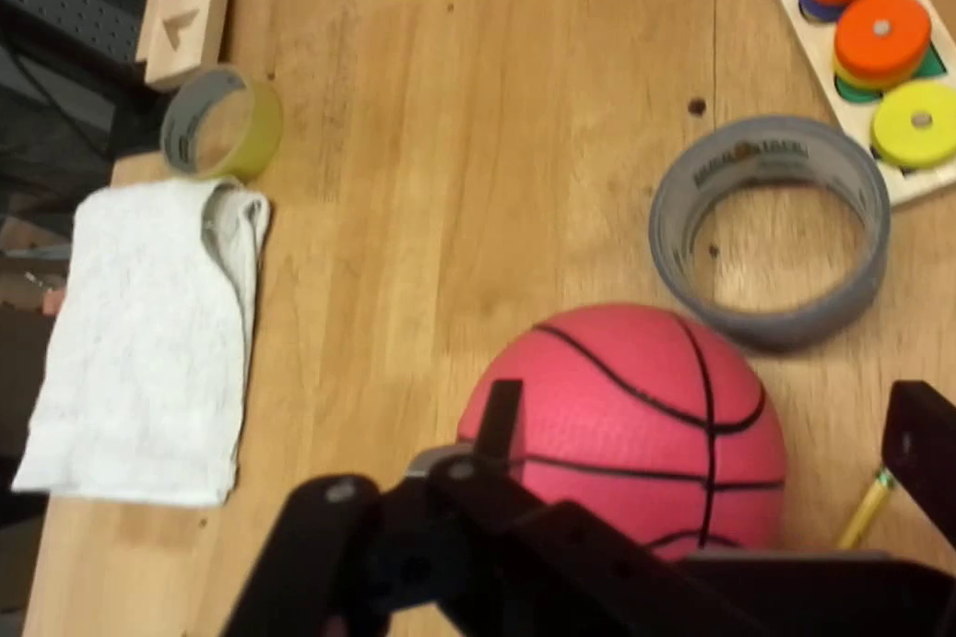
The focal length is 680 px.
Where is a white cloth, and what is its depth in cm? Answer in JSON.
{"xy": [152, 341], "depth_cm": 43.5}
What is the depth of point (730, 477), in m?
0.210
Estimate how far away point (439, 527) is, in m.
0.111
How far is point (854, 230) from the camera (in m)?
0.292
